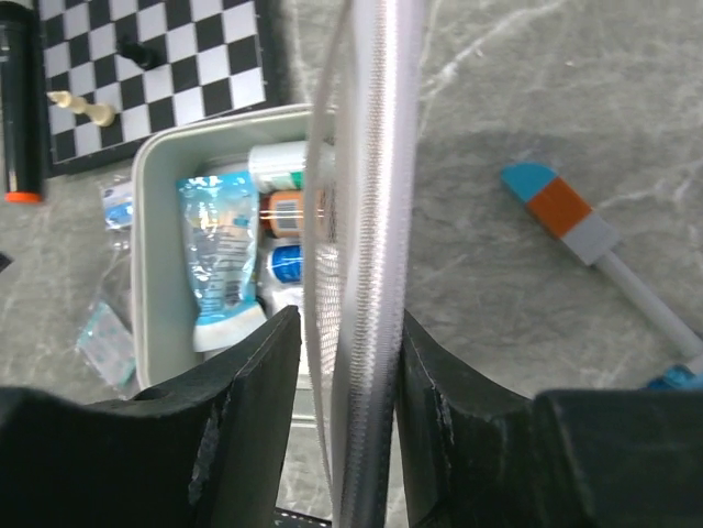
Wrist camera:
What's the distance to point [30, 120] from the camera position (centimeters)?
About 52.4 centimeters.
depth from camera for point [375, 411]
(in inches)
Point [375, 411] sits about 4.3 inches away.
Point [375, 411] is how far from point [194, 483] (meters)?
It's about 0.056 meters.
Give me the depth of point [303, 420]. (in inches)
Looks like 16.8 inches.
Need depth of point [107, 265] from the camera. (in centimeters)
It's about 50.9 centimeters away.
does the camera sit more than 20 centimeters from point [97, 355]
Yes.
